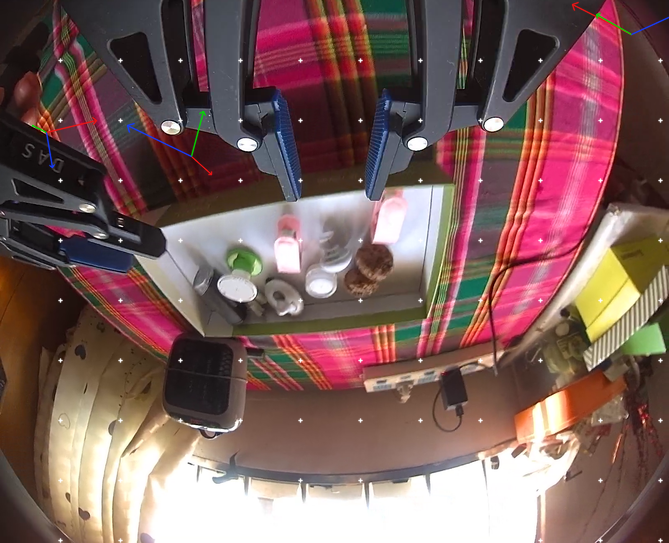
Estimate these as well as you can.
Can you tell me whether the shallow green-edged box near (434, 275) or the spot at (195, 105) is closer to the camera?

The spot at (195, 105)

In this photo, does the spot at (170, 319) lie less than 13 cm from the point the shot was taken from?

No

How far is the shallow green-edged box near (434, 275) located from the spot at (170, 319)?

Roughly 33.2 cm

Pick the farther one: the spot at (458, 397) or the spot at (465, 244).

The spot at (458, 397)

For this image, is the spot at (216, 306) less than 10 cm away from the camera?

No

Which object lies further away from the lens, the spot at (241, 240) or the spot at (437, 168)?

The spot at (241, 240)

